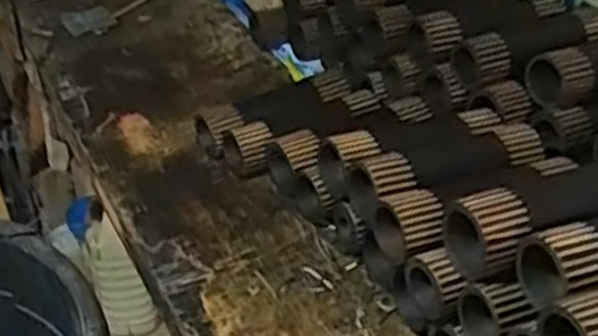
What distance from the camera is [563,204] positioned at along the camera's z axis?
599mm

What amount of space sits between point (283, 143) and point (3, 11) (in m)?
0.728

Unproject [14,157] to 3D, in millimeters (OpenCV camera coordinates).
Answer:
(-536, -20, 1601)

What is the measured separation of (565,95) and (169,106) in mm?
497

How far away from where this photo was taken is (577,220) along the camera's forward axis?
591 millimetres

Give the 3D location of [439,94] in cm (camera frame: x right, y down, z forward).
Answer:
(14.7, -7.7, 90.0)

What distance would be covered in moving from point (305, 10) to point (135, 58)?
0.741ft

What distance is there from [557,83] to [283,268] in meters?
0.315

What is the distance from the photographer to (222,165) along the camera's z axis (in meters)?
0.909

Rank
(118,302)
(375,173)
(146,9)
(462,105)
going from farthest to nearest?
(118,302)
(146,9)
(462,105)
(375,173)

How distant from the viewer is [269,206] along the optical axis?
2.732ft

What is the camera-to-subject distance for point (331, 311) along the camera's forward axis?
2.363 ft

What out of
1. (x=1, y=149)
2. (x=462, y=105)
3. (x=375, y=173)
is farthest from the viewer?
(x=1, y=149)

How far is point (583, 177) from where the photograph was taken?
0.624 m

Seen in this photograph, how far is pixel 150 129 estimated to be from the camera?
3.162 ft

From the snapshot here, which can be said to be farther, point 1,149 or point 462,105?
point 1,149

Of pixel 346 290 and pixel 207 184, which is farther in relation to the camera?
pixel 207 184

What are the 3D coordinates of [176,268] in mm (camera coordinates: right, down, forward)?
(-110, 90, 762)

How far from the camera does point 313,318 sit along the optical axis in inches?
27.96

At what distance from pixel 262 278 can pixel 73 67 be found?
48.8 cm

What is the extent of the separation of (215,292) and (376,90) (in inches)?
13.39

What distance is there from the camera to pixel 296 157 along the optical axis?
0.831 m

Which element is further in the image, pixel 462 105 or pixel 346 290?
pixel 462 105
